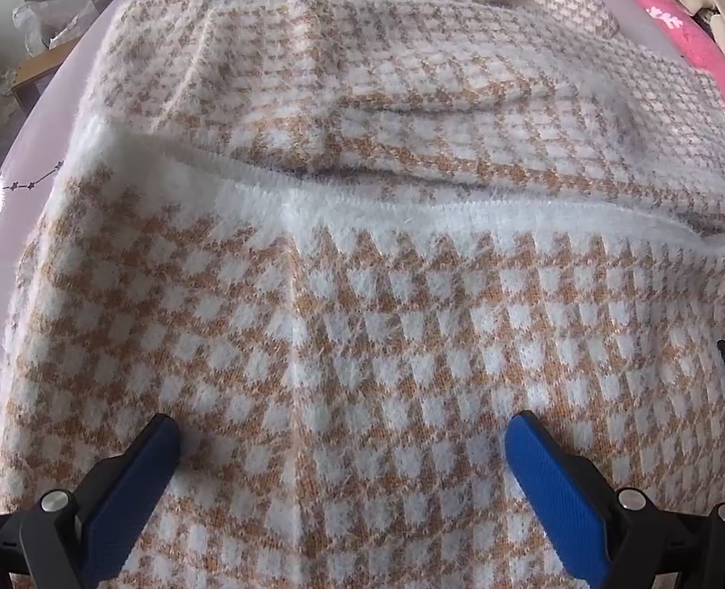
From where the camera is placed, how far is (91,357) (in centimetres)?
10.2

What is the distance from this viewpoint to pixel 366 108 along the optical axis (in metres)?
0.143

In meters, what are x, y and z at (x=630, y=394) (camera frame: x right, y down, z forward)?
(0.087, 0.031, 0.106)

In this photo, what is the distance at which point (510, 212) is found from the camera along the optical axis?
0.124 m

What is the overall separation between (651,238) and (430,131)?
3.73 inches

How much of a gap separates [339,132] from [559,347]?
100 millimetres

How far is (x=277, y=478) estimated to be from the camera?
4.00 inches

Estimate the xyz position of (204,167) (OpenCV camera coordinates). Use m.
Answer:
(-0.052, -0.043, 0.123)

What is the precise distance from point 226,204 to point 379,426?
83 millimetres

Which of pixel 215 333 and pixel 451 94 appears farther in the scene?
pixel 451 94

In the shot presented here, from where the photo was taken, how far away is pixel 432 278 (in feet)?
0.393

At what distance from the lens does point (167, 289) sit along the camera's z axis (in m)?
0.114

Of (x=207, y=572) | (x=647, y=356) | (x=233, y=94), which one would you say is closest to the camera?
(x=207, y=572)

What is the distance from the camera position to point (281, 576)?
0.090 m

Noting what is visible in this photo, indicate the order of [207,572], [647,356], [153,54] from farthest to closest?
[153,54]
[647,356]
[207,572]

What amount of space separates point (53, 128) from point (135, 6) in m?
0.094

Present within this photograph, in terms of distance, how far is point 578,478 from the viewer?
7.4 centimetres

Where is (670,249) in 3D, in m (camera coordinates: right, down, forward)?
(0.122, -0.019, 0.125)

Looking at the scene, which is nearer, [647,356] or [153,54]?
[647,356]

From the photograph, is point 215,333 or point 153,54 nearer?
point 215,333

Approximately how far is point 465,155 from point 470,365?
74mm

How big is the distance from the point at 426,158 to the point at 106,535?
14.2cm

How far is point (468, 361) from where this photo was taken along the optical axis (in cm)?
11.4
